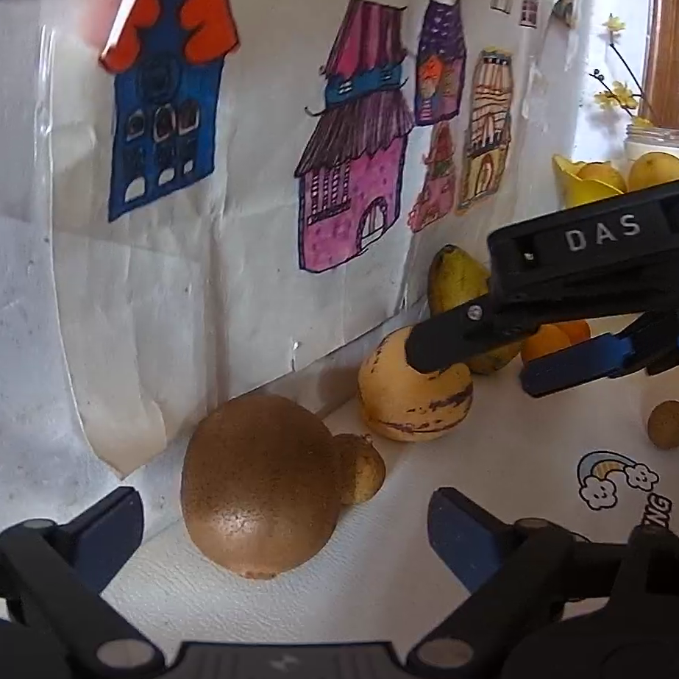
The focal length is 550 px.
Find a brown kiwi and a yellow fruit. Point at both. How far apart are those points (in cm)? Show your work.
Brown kiwi: at (262, 468), depth ~ 16.8 cm
Yellow fruit: at (404, 405), depth ~ 22.5 cm
Difference across the image ~ 5.9 cm
Depth difference = 22.5 - 16.8 = 5.7 cm
Total distance = sqrt(difference across the image**2 + depth difference**2) = sqrt(5.9**2 + 5.7**2) = 8.2 cm
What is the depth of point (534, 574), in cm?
7.7
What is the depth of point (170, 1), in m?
0.111
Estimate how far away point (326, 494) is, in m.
0.178
